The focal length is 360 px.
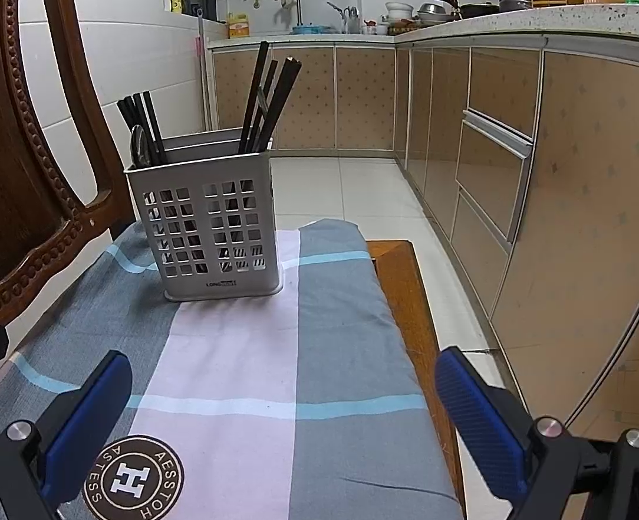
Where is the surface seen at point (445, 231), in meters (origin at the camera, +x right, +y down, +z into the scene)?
(0.455, -0.099, 1.250)

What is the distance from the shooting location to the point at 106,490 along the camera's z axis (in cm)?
18.6

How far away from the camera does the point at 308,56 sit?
6.345 feet

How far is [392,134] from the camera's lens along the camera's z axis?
7.166 ft

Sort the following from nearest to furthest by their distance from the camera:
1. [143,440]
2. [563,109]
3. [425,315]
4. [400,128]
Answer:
[143,440] → [425,315] → [563,109] → [400,128]

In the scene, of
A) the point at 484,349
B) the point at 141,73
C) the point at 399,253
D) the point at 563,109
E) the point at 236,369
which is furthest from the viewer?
the point at 141,73

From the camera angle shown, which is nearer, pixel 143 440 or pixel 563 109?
pixel 143 440

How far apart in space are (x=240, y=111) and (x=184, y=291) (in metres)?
2.039

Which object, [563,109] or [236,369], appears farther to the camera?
[563,109]

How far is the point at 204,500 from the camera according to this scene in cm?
19.0

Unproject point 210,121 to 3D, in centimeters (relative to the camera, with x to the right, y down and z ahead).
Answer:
(-63.9, -82.0, 198.0)

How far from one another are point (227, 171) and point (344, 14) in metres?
2.251

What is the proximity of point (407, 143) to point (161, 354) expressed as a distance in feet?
5.782

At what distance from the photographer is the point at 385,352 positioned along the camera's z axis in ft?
0.993

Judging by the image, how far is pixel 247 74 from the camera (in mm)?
2002

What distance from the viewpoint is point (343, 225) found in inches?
19.22

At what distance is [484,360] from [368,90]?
1.760m

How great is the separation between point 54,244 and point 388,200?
152.4cm

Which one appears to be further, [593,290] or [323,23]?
[323,23]

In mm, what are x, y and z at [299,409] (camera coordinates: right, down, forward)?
(-14, 114, 260)

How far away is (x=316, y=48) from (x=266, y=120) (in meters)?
1.976

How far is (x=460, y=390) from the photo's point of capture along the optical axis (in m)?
0.089

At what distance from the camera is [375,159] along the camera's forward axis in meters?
2.238
